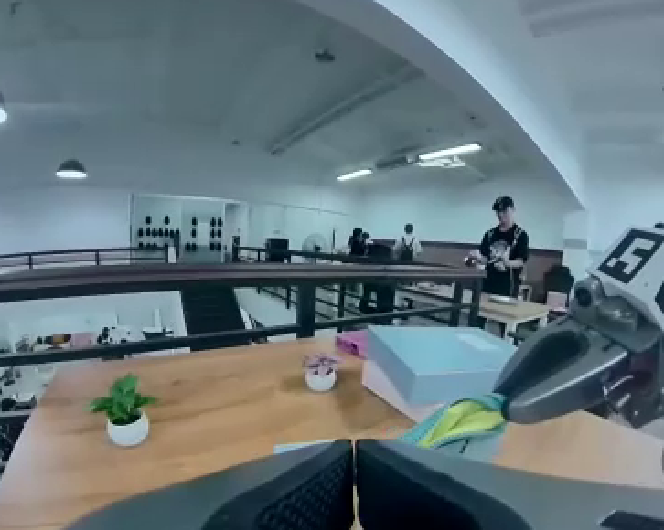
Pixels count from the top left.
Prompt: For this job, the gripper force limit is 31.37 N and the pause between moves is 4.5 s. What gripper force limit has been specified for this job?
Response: 31.37 N

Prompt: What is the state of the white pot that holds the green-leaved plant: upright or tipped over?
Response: Upright.

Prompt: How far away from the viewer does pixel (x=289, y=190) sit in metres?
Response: 6.54

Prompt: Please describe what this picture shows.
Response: A wooden table holding two small potted plants, a light blue box-shaped object and a piece of green and yellow fabric stands beside a dark railing in a large indoor space, with robotic grippers in the foreground and people in the background.

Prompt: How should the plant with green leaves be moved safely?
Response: Grip it gently by its white pot and keep it upright so that the leaves are not damaged.

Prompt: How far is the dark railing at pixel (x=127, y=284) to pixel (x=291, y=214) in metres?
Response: 6.04

